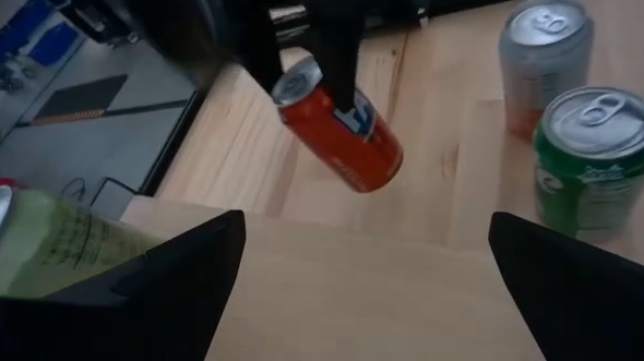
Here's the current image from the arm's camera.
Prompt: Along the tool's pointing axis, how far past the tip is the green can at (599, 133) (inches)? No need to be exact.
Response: 4 in from the fingertips.

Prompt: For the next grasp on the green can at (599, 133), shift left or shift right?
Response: Right, that's it.

